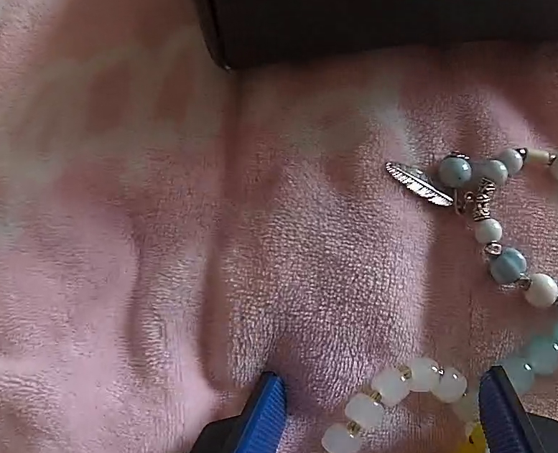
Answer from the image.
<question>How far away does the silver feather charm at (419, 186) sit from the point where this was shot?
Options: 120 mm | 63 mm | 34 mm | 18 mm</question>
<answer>120 mm</answer>
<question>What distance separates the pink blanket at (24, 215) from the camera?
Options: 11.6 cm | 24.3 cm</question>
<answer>11.6 cm</answer>
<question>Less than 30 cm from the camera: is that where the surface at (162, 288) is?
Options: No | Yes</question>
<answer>Yes</answer>
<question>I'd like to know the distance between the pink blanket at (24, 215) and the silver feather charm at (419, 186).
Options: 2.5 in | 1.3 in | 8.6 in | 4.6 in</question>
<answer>4.6 in</answer>
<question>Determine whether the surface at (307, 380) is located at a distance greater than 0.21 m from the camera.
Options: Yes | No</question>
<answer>No</answer>
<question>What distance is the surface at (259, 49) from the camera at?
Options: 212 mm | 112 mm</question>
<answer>112 mm</answer>
